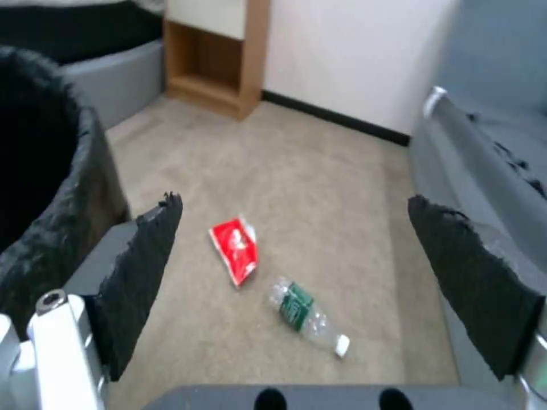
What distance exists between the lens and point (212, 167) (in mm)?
986

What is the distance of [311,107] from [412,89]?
495 millimetres

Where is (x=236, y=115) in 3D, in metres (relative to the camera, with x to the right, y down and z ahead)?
(-0.181, -0.321, 1.301)

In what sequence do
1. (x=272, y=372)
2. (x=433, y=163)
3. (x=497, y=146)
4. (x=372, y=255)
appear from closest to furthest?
1. (x=272, y=372)
2. (x=497, y=146)
3. (x=372, y=255)
4. (x=433, y=163)

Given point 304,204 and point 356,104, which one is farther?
point 356,104

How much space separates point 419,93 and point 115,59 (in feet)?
4.360

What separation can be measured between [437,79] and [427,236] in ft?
4.377

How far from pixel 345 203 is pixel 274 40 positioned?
0.814m

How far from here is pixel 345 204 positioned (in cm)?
96.7

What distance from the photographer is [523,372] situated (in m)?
0.072

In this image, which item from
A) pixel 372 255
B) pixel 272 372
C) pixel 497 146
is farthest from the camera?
pixel 372 255

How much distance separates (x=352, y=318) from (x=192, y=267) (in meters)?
0.384

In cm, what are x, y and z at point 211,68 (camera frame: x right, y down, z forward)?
(-34.1, -56.1, 149.5)

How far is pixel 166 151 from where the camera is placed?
1.002 metres

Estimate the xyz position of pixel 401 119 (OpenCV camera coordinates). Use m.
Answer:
(0.643, -0.334, 1.405)

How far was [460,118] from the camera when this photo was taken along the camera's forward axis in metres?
0.808

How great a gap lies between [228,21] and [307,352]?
3.382ft

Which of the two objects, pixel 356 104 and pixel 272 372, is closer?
pixel 272 372

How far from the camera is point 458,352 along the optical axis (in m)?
0.589

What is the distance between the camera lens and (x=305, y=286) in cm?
68.3

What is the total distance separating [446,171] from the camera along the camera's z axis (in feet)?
2.674

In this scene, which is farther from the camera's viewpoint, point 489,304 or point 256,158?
point 256,158

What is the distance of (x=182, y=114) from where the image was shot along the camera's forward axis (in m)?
1.239
